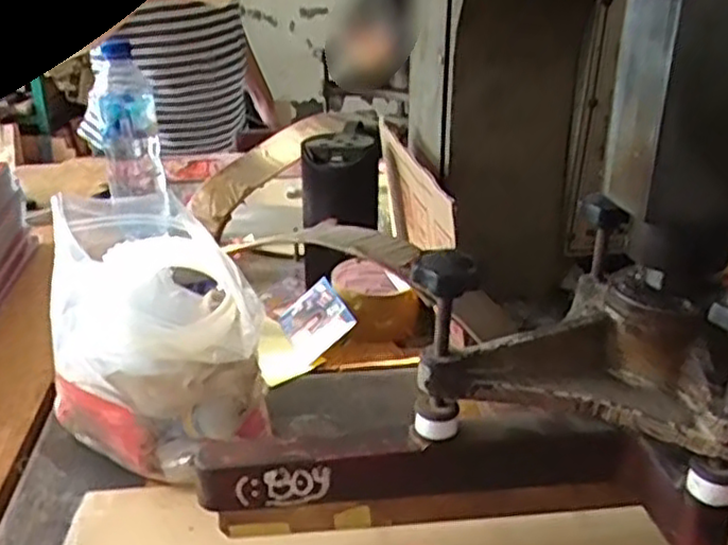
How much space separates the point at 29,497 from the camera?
0.469m

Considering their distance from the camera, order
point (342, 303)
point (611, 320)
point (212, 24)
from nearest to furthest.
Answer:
point (611, 320) → point (342, 303) → point (212, 24)

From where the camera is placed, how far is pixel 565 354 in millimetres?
381

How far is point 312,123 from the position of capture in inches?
33.49

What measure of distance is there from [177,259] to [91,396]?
0.335 ft

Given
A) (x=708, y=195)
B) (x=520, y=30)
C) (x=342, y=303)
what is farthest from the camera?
(x=342, y=303)

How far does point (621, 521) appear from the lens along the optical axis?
423 mm

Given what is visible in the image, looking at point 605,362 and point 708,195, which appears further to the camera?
point 708,195

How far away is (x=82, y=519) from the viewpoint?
1.461 ft

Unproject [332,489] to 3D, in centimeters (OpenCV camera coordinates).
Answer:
(-1.7, 11.5, 39.0)

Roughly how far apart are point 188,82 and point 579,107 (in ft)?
3.400

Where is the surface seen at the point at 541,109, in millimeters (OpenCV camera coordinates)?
(148, -135, 610)

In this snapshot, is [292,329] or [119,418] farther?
[292,329]

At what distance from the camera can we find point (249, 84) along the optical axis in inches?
70.05

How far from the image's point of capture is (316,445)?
0.390 meters

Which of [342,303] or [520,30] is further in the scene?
[342,303]

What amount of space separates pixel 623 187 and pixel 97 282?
0.334 meters

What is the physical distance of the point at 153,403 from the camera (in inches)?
17.37

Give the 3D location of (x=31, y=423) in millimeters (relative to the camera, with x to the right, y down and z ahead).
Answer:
(-249, 113, 549)

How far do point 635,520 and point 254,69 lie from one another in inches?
62.38

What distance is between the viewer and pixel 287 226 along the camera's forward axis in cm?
82.1

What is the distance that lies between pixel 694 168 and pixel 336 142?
334mm

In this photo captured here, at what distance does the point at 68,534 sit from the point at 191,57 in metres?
1.165
